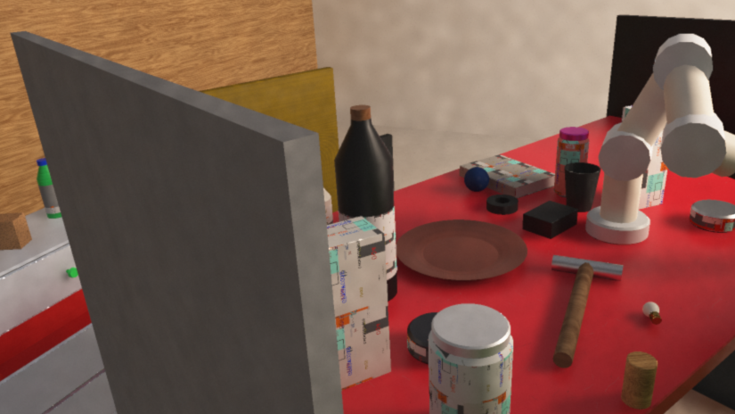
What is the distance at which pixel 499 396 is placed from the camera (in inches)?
24.60

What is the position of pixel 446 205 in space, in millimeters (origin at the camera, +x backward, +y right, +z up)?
(-1303, 173, 3)

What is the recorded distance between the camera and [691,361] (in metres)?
0.789

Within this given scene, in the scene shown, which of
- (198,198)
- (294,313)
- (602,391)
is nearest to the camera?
(294,313)

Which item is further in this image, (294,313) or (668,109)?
(668,109)

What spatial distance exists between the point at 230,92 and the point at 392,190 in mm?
1678

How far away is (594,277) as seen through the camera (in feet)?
3.265

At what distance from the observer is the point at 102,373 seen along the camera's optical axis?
1.498m

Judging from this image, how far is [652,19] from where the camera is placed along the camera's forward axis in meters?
1.690

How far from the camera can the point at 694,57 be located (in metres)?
0.935

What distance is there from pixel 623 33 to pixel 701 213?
2.764 feet

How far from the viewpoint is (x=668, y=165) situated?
35.11 inches

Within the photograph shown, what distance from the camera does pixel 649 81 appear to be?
1.009 m

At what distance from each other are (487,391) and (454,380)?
0.036 metres

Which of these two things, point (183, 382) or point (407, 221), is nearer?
point (183, 382)

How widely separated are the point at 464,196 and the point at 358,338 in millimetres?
658

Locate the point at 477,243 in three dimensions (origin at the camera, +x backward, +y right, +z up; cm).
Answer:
(-112.4, 20.8, -6.8)
